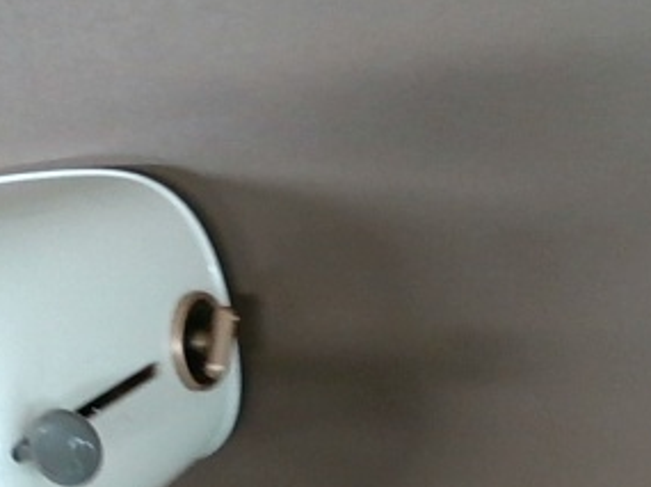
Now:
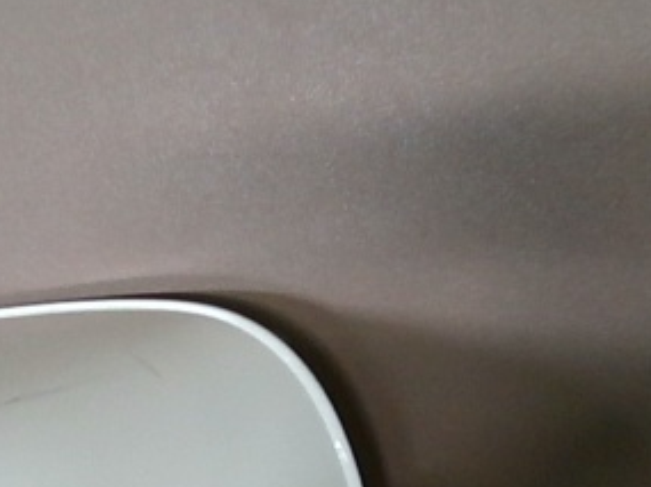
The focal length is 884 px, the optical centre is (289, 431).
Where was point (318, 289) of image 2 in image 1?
[190, 161]
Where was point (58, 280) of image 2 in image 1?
[4, 162]
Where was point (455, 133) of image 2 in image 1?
[269, 66]
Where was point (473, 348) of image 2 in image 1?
[284, 194]
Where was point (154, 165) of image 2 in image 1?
[78, 82]
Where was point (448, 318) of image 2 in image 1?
[269, 177]
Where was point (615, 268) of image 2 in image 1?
[357, 144]
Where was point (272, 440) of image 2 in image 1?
[170, 246]
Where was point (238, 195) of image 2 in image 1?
[137, 102]
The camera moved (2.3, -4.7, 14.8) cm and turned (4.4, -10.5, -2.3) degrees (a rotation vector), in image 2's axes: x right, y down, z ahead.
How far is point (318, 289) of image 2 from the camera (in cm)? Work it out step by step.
In image 1: (190, 161)
Lens distortion: small
With the camera's turn undone = (190, 161) rotated by (-4.4, 10.5, 2.3) degrees = (362, 234)
Disparity in y = 234 - 289 = -55 px
Pixels from centre = 234 - 431 = -197 px
Depth = (focal length * move down - pixels from centre * move ahead) / disparity = (884 * (-4.7) - (-197) * 14.8) / (-55) = (-4154.8 - (-2915.6)) / (-55) = -1239.2 / (-55) = 22.5 cm
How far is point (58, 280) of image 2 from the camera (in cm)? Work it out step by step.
In image 1: (4, 162)
Lens distortion: small
With the camera's turn undone = (4, 162) rotated by (-4.4, 10.5, 2.3) degrees = (187, 236)
Disparity in x = 187 - 58 = 129 px
Pixels from centre = 187 - 289 = -102 px
Depth = (focal length * move right - pixels from centre * move ahead) / disparity = (884 * 2.3 - (-102) * 14.8) / 129 = (2033.2 - (-1509.6)) / 129 = 3542.8 / 129 = 27.5 cm
